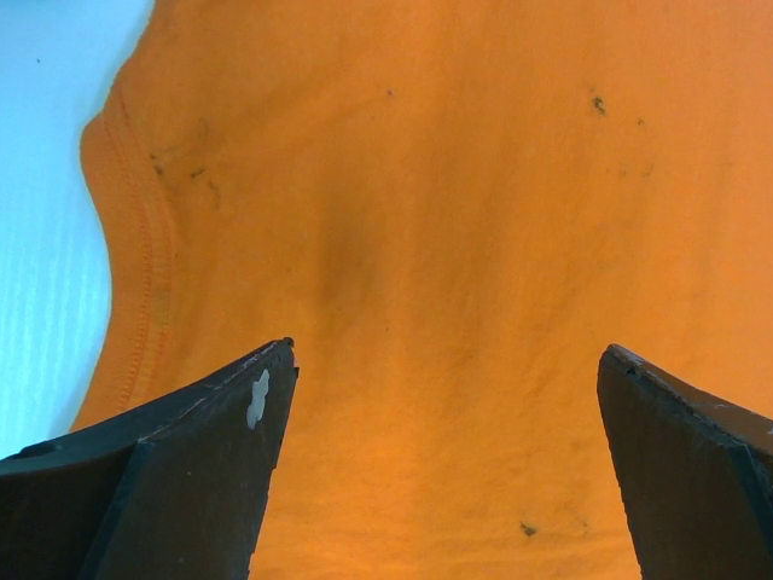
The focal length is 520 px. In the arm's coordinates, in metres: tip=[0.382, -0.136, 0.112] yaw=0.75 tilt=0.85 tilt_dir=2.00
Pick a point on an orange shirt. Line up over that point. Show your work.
Orange shirt: at (463, 187)
Going straight down, the gripper lands at: (370, 316)
Error right in the image ≈ 0.043 m
Error up in the image ≈ 0.060 m
Image right, in the arm's axes = (cos(yaw), sin(yaw)) = (cos(0.75), sin(0.75)) = (0.732, 0.682)
Image up, in the arm's axes = (-sin(yaw), cos(yaw)) = (-0.682, 0.732)
Move = error right * image right + error up * image up = 0.043 * (0.732, 0.682) + 0.060 * (-0.682, 0.732) = (-0.009, 0.073) m
New position = tip + move = (0.382, -0.136) + (-0.009, 0.073) = (0.373, -0.063) m
Length of the move = sqrt((-0.009)^2 + 0.073^2) = 0.074 m
Lined up to begin with (within 0.02 m)? 0.074 >= 0.02, so no
